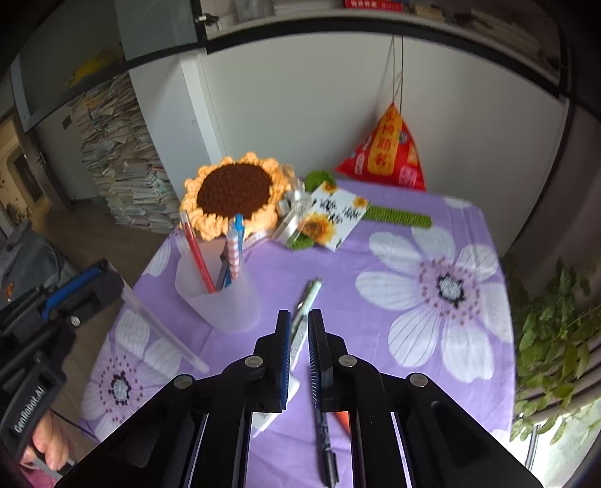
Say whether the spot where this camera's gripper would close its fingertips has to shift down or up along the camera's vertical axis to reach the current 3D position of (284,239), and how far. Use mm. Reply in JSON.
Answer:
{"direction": "up", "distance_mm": 60}

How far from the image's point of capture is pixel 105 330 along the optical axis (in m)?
0.821

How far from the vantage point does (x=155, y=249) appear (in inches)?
44.20

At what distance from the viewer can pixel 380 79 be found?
15.70 inches

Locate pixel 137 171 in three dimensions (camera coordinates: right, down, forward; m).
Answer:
(-0.790, -0.415, 0.877)

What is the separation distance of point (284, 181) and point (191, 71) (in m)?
0.477

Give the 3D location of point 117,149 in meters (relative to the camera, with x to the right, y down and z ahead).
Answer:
(-0.894, -0.526, 0.792)

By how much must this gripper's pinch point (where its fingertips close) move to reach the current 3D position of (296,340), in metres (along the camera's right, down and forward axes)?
(-0.003, 0.058, 0.119)

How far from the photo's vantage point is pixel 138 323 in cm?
27.7

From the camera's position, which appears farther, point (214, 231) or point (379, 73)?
point (379, 73)

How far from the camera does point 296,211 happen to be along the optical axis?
30.9cm

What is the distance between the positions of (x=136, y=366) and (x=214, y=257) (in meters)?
0.200

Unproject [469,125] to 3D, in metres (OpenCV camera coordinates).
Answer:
(0.434, -0.333, 0.396)

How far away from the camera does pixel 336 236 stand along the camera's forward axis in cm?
31.4

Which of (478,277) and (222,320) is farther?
(478,277)

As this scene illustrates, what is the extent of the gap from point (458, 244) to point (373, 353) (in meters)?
0.227

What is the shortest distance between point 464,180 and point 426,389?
689 mm

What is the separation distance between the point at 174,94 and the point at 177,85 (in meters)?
0.030

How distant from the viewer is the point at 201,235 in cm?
32.1

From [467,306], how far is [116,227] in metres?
1.949

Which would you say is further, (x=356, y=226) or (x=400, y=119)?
(x=400, y=119)

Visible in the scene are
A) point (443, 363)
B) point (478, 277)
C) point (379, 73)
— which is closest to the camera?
point (443, 363)

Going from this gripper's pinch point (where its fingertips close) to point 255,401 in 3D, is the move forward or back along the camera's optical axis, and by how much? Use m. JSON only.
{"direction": "back", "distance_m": 0.060}

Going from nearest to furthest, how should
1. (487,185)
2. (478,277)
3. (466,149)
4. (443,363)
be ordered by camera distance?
(443,363) → (478,277) → (466,149) → (487,185)

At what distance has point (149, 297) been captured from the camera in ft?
1.005

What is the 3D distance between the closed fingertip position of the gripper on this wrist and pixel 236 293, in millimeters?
98

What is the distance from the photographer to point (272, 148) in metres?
0.635
